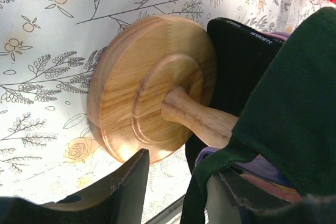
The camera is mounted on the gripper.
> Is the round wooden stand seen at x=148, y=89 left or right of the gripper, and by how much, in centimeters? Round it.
Roughly 2 cm left.
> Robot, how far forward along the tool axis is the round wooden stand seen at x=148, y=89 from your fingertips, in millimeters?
71 mm ahead.
